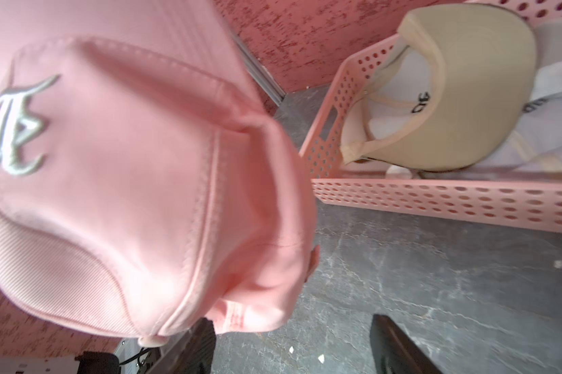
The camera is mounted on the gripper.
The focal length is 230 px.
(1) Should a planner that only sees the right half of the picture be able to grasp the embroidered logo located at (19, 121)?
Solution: no
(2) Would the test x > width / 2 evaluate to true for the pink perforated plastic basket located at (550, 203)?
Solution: yes
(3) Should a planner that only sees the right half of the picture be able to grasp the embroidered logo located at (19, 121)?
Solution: no
